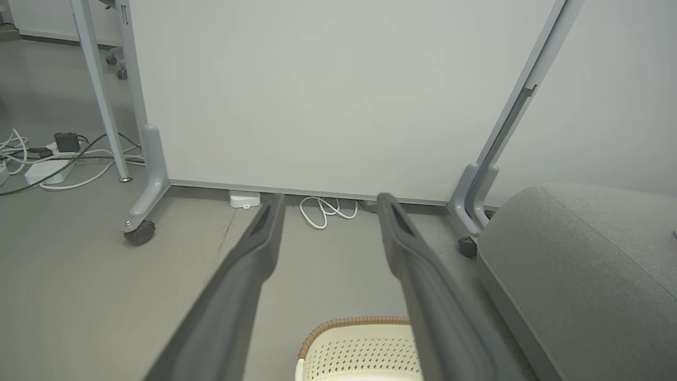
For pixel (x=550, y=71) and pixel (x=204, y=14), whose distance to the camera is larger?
pixel (x=550, y=71)
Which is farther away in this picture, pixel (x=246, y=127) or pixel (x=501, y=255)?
pixel (x=246, y=127)
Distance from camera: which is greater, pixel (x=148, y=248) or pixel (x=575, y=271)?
pixel (x=148, y=248)
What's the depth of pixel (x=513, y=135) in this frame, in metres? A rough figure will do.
0.80
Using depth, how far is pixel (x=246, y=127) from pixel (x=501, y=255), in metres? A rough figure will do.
0.71
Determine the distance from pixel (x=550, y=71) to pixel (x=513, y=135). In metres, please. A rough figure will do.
0.20
